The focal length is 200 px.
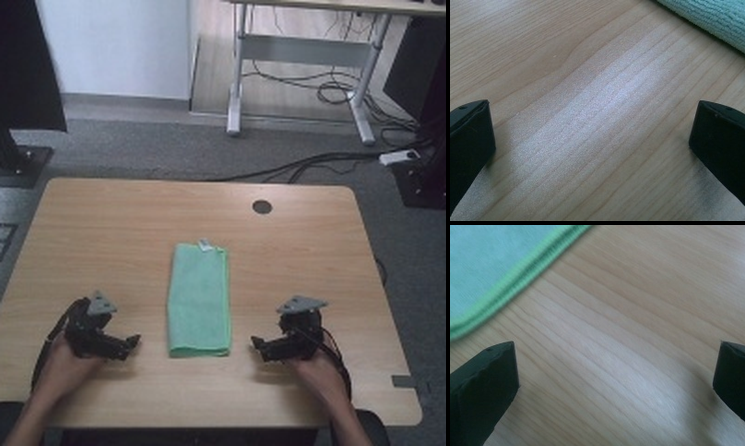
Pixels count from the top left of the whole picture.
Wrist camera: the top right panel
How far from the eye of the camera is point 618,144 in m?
0.098

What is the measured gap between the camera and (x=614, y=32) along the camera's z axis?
0.413 ft

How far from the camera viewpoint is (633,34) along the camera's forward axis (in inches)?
4.99

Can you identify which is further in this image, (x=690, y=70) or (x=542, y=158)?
(x=690, y=70)

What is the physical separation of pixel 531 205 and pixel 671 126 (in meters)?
0.077

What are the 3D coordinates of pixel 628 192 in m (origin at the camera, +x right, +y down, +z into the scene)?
(0.014, 0.037, 0.090)

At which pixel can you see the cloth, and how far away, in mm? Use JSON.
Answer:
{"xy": [734, 22], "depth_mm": 117}

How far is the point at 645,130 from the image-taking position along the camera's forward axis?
103 mm

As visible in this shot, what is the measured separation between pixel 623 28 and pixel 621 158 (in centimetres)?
8.2

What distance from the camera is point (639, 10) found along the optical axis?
0.444 ft

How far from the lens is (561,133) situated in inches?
3.85

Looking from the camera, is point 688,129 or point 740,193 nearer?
point 740,193

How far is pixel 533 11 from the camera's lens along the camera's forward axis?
0.417 ft

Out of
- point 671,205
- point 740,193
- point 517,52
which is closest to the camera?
point 740,193

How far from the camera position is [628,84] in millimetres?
112

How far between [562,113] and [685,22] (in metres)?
0.100

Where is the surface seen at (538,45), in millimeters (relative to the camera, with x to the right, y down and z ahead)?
(-35, -39, 117)

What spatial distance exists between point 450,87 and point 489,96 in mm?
23
